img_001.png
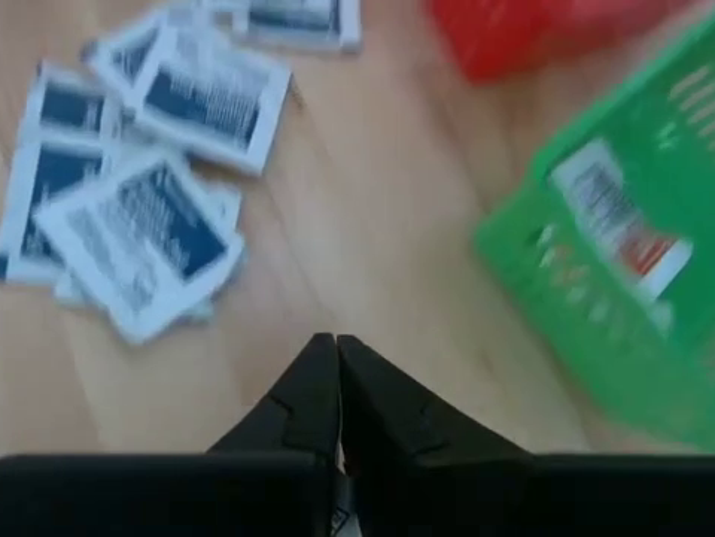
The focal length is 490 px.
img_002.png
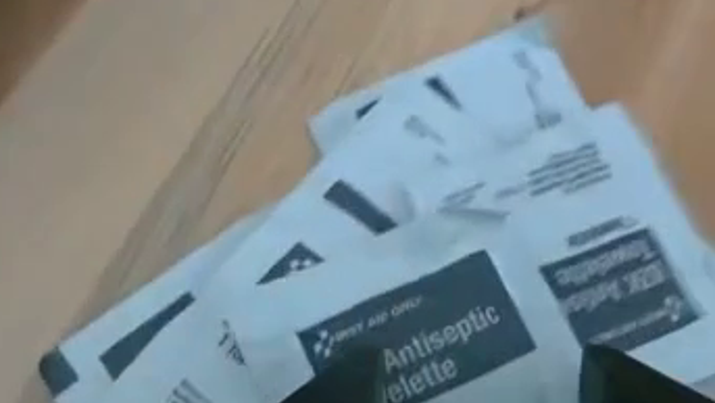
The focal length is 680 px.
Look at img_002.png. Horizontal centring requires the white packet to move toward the left.
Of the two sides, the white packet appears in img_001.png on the left.
